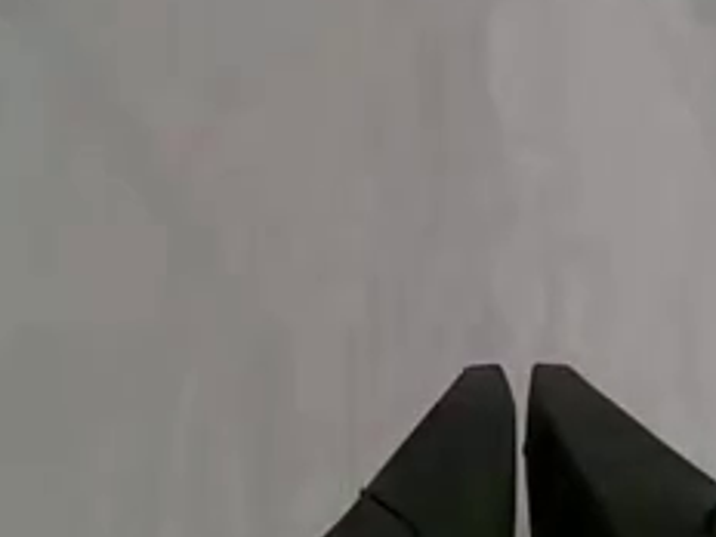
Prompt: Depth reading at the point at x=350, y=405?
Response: That's 14.5 cm.

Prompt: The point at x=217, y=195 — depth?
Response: It's roughly 17.2 cm from the lens.

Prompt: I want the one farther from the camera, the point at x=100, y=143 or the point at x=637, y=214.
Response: The point at x=100, y=143 sits farther back.

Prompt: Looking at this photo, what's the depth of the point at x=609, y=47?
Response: 16.7 cm from the camera.

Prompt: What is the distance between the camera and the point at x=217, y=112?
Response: Roughly 18.2 cm from the viewpoint.

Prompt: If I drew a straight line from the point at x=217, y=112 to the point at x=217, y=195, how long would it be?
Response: Approximately 1.9 cm.

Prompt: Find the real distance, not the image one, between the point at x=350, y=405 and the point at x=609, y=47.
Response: ~7.6 cm

